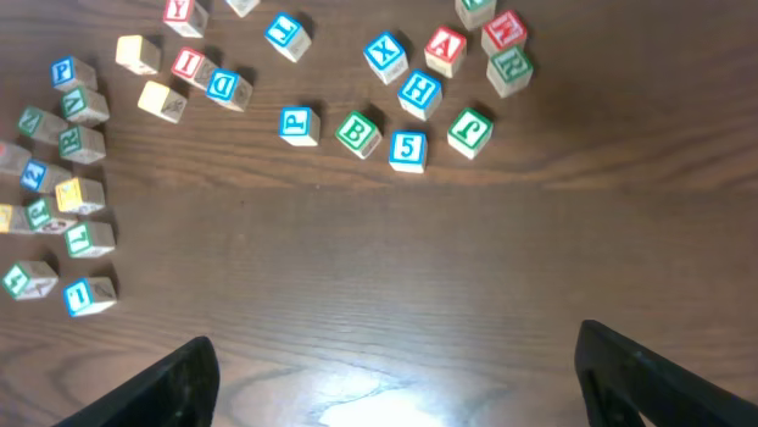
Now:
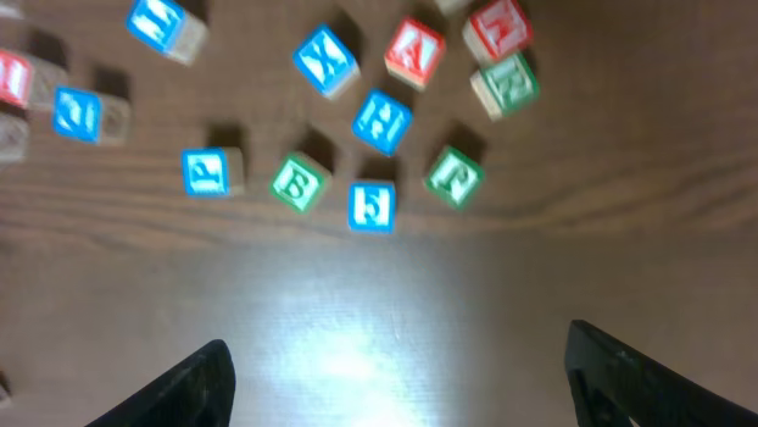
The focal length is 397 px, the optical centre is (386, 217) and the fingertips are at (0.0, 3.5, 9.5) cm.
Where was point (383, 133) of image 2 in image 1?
[419, 97]
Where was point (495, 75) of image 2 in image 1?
[500, 59]
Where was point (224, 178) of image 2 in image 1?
[307, 126]
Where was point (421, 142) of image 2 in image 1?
[448, 113]
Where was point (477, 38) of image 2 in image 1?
[488, 38]
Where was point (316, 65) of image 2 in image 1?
[378, 54]
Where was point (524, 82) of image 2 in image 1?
[522, 64]
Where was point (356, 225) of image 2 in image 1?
[395, 160]
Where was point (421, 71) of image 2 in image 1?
[448, 57]
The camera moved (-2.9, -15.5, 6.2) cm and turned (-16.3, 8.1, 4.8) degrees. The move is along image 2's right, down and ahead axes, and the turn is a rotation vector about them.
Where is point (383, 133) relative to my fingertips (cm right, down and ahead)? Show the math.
Same point in image 1: (419, 97)
Lens distortion: small
Without the rotation = (419, 97) rotated by (16.3, -8.1, -4.8) degrees = (346, -42)
Disparity in y = -42 - 133 = -175 px
Pixels from centre = -42 - 217 = -259 px
Depth = (focal length · move down - pixels from centre · move ahead) / disparity = (397 · (-15.5) - (-259) · 6.2) / (-175) = (-6153.5 - (-1605.8)) / (-175) = -4547.7 / (-175) = 26.0 cm
Right of the camera = (x - centre x) · depth / focal length = (383 - 386) · 26.0 / 397 = -0.2 cm
Down from the camera = (y - centre y) · depth / focal length = (133 - 217) · 26.0 / 397 = -5.5 cm
Offset = (right, down, depth) - fingertips = (-0.2, -5.5, 26.0) - (0.0, 3.5, 9.5) = (-0.2, -9.0, 16.5) cm
Between the fingers? no
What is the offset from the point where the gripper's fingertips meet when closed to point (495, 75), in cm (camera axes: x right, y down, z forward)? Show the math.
Same point in image 1: (500, 59)
Lens distortion: small
Without the rotation = (500, 59) rotated by (16.3, -8.1, -4.8) degrees = (435, -94)
Disparity in y = -94 - 75 = -169 px
Pixels from centre = -94 - 217 = -311 px
Depth = (focal length · move down - pixels from centre · move ahead) / disparity = (397 · (-15.5) - (-311) · 6.2) / (-169) = (-6153.5 - (-1928.2)) / (-169) = -4225.3 / (-169) = 25.0 cm
Right of the camera ≈ 6.9 cm
Down from the camera ≈ -9.1 cm
Offset = (right, down, depth) - fingertips = (6.9, -9.1, 25.0) - (0.0, 3.5, 9.5) = (6.9, -12.6, 15.5) cm
Between the fingers? no
